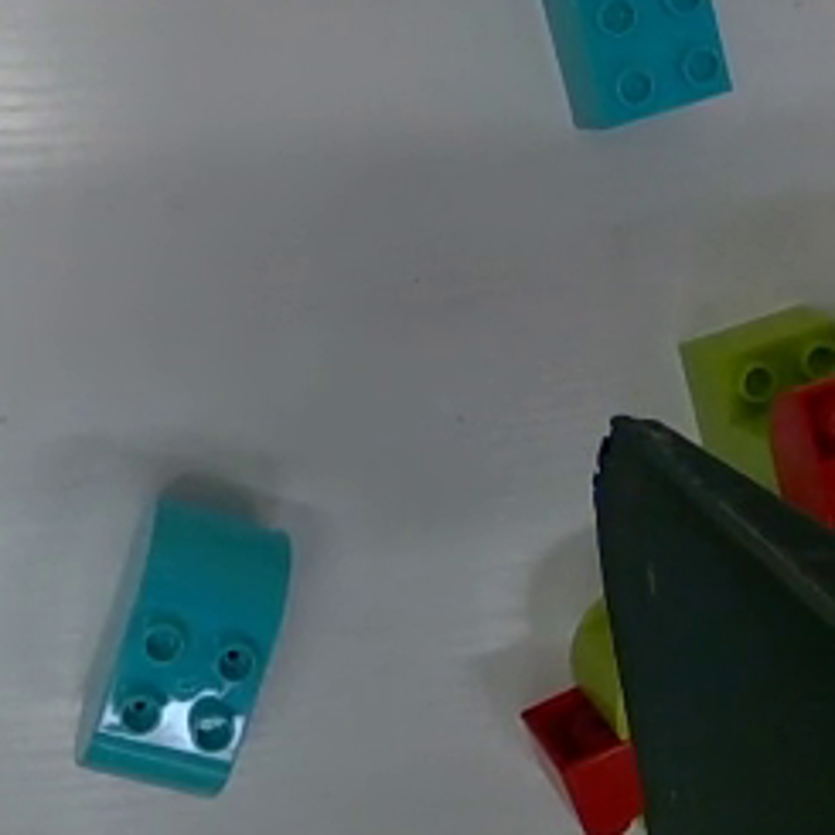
Of the curved cyan brick near (195, 642) and the lime brick near (761, 369), how many sit further left in the photo than the lime brick near (761, 369): none or one?
Answer: One.
If the curved cyan brick near (195, 642) and the lime brick near (761, 369) swapped places, on which side of the curved cyan brick near (195, 642) would the lime brick near (761, 369) then be in the image, left or right?
Answer: Left.
